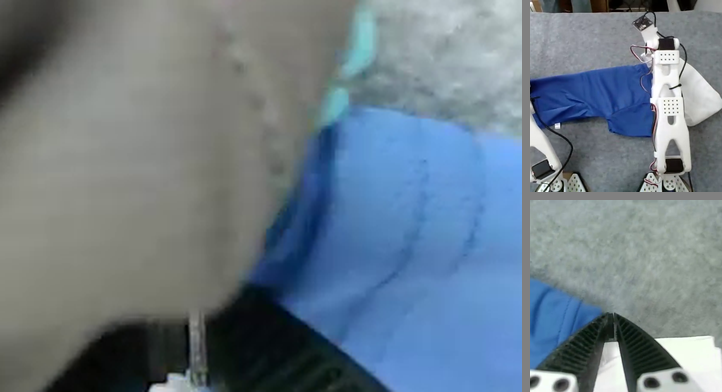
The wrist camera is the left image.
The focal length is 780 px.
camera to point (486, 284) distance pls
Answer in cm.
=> Looks like 12.1 centimetres.
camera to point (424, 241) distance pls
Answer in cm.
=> Looks like 11.7 centimetres.
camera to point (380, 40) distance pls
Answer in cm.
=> Looks like 10.2 centimetres.
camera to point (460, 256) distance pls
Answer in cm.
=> Looks like 11.8 centimetres.
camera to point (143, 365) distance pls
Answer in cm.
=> Looks like 11.1 centimetres.
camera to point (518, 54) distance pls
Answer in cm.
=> Looks like 10.4 centimetres.
